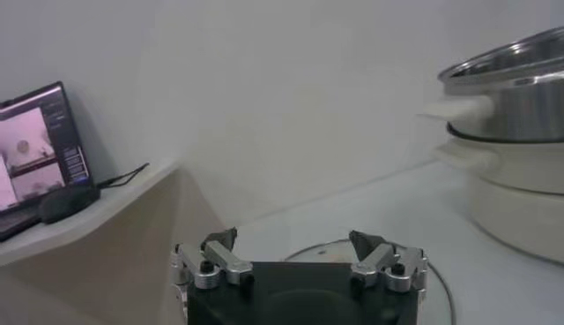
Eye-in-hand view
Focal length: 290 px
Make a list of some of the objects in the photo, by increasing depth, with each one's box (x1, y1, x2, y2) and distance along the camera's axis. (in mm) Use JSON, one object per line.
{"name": "white steamer pot", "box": [434, 138, 564, 193], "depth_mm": 289}
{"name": "white steamer pot", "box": [468, 177, 564, 262], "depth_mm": 313}
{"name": "black computer mouse", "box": [38, 186, 100, 223], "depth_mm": 460}
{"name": "black laptop", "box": [0, 82, 93, 241], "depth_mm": 639}

